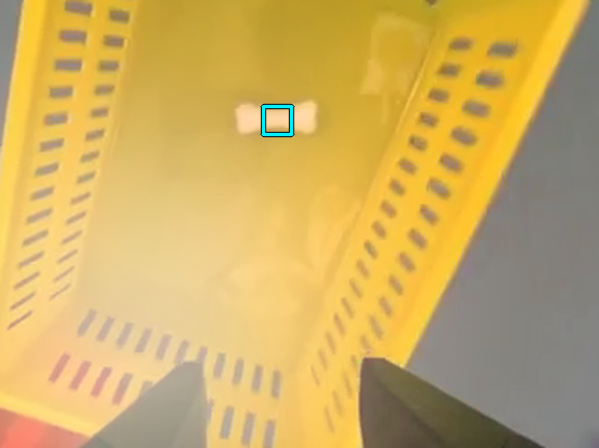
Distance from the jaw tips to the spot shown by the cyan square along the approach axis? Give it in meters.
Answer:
In the gripper's forward direction, the gap from the tips to the spot shown by the cyan square measures 0.095 metres.
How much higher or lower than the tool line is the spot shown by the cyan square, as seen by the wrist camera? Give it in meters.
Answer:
In the tool frame, the up-or-down offset from the tool line to the spot shown by the cyan square is 0.043 metres up.
